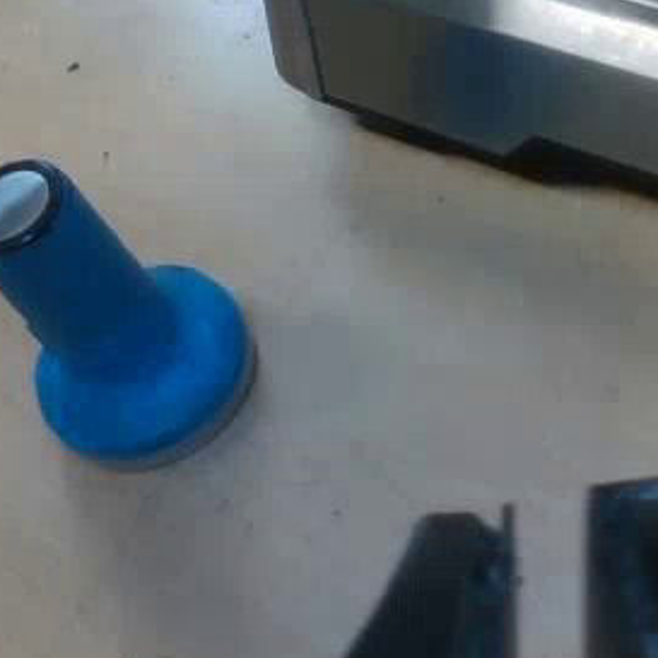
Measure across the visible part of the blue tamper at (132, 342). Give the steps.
Real span ≈ 7.4 cm
Opposite edges: (43, 161), (187, 453)
Span in the image = √((187 − 43)² + (453 − 161)²) = 326 px
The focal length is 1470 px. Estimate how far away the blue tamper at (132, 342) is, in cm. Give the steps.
Distance from the camera = focal length × real span ÷ span in the image = 1470 × 7.4 ÷ 326 = 33.4 cm
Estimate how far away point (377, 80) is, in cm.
35.6
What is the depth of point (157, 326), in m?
0.330
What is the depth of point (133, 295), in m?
0.322
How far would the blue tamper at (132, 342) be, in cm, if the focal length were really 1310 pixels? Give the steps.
Distance from the camera = focal length × real span ÷ span in the image = 1310 × 7.4 ÷ 326 = 29.7 cm
